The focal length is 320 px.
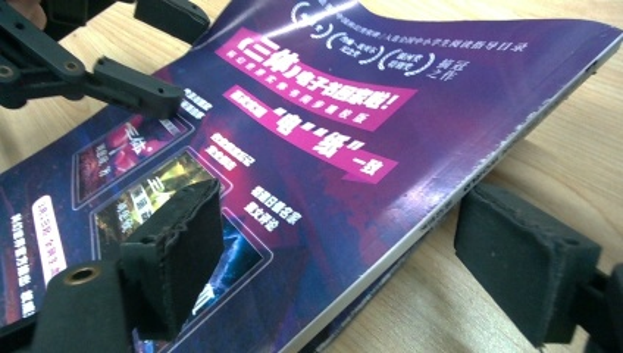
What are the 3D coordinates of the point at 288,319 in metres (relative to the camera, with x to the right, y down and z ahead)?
(-0.005, 0.036, 0.080)

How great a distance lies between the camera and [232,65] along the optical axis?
185mm

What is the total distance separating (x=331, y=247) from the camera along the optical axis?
0.087 m

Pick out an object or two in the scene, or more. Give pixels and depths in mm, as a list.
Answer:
- cover [331, 147]: 123 mm

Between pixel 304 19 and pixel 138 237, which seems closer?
pixel 138 237

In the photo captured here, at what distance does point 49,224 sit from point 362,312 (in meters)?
0.155

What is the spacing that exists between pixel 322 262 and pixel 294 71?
11.7 cm

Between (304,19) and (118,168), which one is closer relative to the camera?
(118,168)

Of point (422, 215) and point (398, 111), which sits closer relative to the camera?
point (422, 215)

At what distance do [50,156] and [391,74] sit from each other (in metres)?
0.193

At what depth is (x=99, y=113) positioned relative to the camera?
191 millimetres

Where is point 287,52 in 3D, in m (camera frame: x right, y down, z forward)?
(-0.013, -0.070, 0.181)

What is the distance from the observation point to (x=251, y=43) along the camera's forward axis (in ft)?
0.627

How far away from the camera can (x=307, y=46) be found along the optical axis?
0.588ft

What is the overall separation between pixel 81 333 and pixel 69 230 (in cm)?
12.7

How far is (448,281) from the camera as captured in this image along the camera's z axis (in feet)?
0.437

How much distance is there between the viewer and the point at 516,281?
0.229ft

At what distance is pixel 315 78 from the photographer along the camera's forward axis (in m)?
0.164
